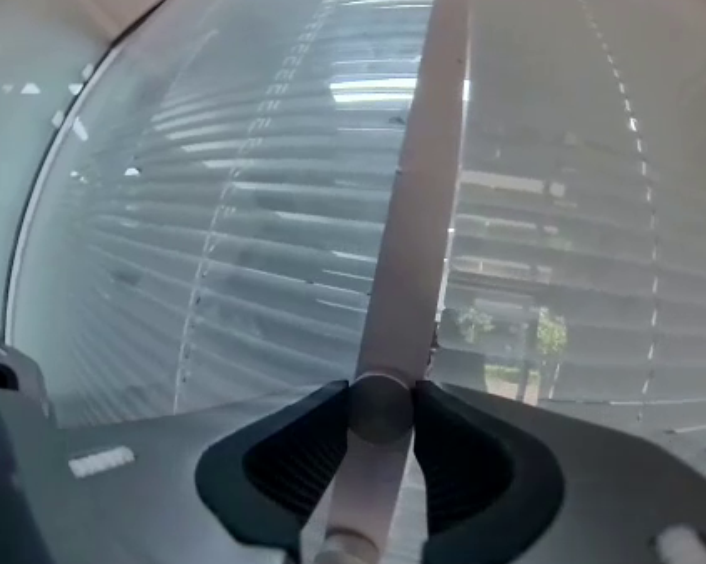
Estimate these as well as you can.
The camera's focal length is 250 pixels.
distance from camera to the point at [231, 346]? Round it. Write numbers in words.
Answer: Eighteen centimetres.
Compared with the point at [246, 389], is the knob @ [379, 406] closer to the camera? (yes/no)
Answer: Yes.
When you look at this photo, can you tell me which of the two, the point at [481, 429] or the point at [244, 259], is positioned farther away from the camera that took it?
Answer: The point at [244, 259].
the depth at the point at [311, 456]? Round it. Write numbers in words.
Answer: Eight centimetres.
